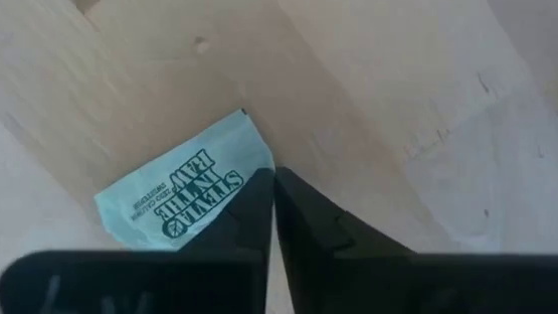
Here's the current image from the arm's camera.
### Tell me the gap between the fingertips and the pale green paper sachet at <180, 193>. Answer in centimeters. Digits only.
3.2

